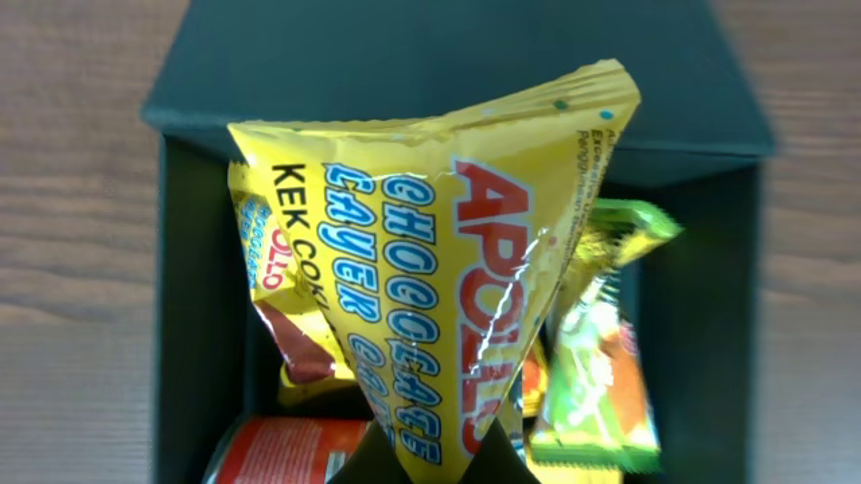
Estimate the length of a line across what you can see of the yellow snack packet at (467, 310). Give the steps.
Actual size ≈ 4.6 cm
Opposite edges: (435, 118), (487, 430)
Apparent size = √((487 − 435)² + (430 − 118)²) = 316 px
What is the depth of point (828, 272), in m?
0.230
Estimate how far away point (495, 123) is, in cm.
6.3
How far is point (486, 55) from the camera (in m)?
0.142
